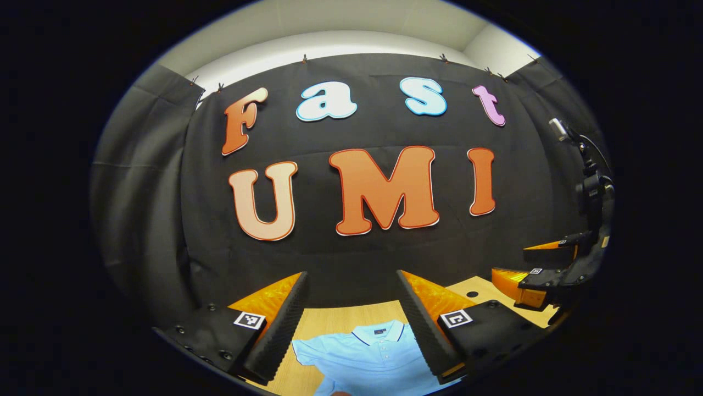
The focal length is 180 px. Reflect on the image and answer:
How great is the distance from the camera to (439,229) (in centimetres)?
57.9

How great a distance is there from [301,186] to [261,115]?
40.4 cm

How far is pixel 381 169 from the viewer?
57.3cm

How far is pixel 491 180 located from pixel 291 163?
0.817m

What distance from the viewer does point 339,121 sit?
0.579 meters

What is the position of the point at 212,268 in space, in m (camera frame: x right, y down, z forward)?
(-0.640, 0.353, 0.571)

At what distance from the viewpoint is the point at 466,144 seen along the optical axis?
0.575 metres

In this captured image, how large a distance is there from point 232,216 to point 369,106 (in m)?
0.737

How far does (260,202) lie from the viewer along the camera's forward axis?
1.923 ft

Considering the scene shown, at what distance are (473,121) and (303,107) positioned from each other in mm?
750

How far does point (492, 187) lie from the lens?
57.4 centimetres

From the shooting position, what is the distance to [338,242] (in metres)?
0.594

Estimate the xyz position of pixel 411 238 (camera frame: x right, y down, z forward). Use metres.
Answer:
(0.224, 0.154, 0.598)

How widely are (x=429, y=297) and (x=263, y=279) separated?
28.61 inches

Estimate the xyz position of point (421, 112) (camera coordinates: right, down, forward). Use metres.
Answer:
(0.286, -0.404, 0.575)

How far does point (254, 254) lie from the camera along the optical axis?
0.602m

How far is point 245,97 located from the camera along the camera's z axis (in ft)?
1.932

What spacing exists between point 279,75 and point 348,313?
1269 mm
